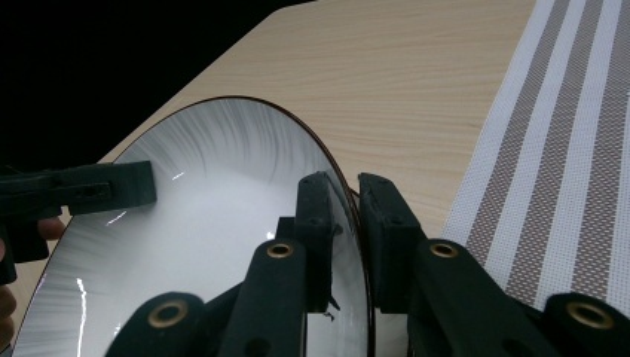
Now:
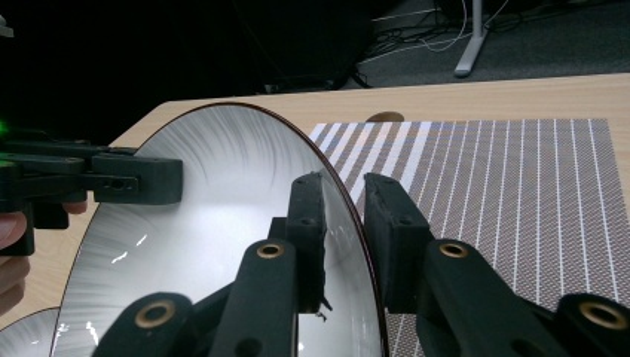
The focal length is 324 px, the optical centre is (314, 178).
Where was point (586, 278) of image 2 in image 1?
out of view
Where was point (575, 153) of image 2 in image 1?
out of view
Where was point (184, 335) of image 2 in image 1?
on the gripper
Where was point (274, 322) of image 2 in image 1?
on the gripper
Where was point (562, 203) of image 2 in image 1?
out of view
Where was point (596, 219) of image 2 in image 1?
out of view
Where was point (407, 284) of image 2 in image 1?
on the gripper
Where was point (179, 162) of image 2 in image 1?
moved
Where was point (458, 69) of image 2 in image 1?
out of view
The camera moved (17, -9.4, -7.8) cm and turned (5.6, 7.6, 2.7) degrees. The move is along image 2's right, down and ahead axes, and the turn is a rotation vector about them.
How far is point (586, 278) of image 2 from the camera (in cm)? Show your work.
Match in image 1: out of view, so can't triangulate
Depth ≈ 20.2 cm
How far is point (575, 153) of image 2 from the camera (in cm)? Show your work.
Match in image 1: out of view, so can't triangulate
Depth ≈ 27.2 cm
